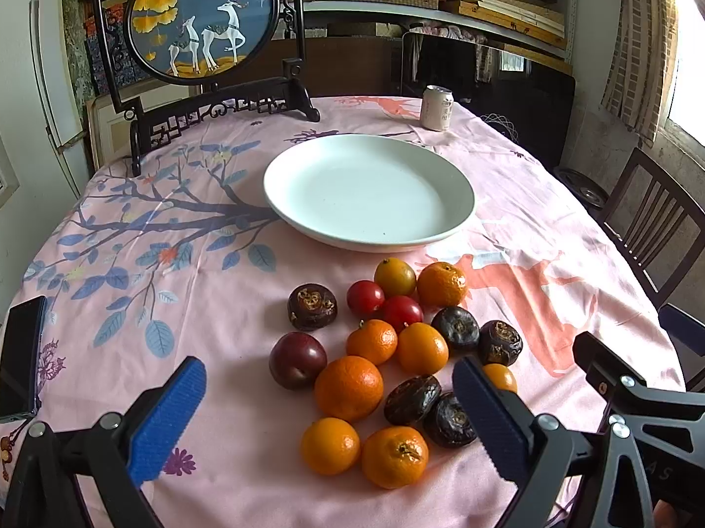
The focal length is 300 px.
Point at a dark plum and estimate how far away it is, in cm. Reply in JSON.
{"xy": [298, 360], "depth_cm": 19.1}
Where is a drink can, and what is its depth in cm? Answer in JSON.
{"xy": [437, 108], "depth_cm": 51.3}
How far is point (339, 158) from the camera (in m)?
0.42
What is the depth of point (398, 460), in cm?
14.1
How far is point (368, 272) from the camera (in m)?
0.28
